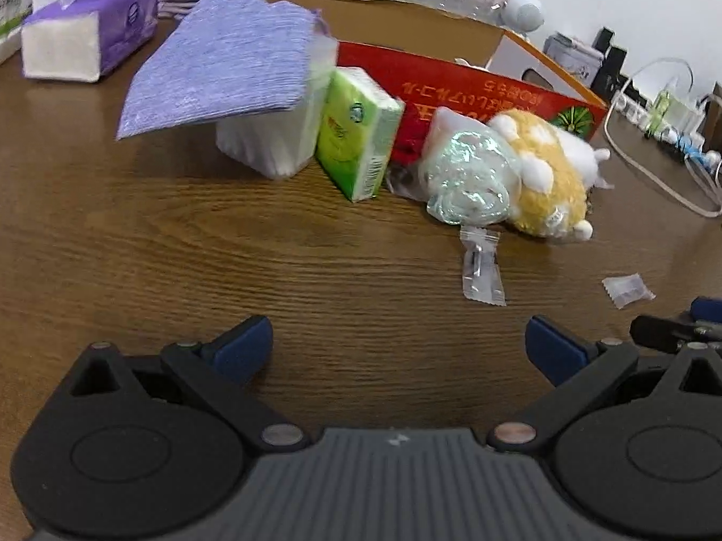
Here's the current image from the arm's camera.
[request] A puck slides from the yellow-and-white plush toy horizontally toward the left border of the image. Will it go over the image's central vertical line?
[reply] yes
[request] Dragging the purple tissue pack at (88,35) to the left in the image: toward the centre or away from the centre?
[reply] away from the centre
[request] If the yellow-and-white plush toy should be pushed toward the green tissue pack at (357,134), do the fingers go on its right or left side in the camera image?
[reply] right
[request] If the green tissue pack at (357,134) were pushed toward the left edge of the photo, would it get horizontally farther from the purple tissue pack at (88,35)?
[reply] no
